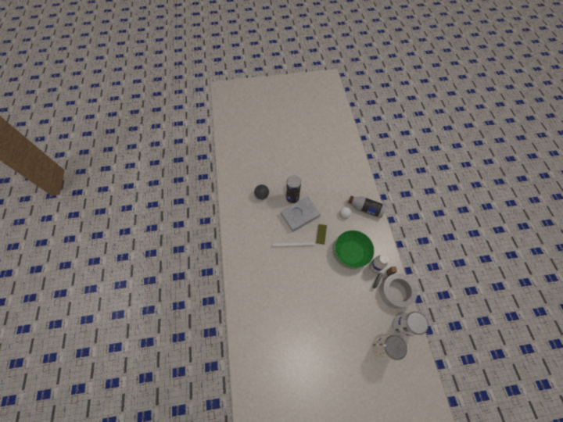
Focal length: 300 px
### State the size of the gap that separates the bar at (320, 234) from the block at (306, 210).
approximately 24 mm

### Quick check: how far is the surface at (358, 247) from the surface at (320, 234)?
approximately 145 mm

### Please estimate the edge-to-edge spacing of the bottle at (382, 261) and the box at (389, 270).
approximately 17 mm

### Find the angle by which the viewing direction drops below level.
approximately 65°

